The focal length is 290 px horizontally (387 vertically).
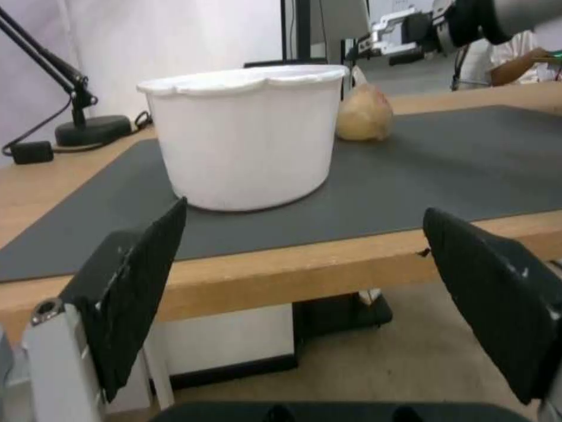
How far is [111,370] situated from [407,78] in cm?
345.9

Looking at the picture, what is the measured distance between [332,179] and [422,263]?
142 millimetres

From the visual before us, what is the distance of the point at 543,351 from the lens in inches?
2.73

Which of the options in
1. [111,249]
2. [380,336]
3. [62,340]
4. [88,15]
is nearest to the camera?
[62,340]

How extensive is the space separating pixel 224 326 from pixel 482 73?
2167 millimetres

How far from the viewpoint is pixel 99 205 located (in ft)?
1.07

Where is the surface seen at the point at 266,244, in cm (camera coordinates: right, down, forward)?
(-1.2, 2.2, 25.2)

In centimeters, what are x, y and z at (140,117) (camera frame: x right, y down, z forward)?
(-36.0, -17.9, 73.6)

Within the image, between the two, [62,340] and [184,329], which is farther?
[184,329]

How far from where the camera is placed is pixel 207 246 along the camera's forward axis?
255 millimetres

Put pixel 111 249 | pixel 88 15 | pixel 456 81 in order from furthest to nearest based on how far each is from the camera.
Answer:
pixel 456 81
pixel 88 15
pixel 111 249

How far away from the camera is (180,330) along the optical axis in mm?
1042

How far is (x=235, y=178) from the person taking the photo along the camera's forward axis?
0.27m

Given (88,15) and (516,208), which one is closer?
(516,208)

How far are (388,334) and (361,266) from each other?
112.6 cm

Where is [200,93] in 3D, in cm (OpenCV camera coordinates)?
(-6.5, -7.2, 23.4)

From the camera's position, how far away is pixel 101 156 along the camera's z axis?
0.51 m

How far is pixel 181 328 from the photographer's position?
3.414 feet

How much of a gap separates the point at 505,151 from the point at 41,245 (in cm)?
56.1

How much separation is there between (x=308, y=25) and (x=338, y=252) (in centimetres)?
82.3

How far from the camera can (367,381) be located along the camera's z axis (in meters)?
1.06

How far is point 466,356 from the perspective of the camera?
1115mm
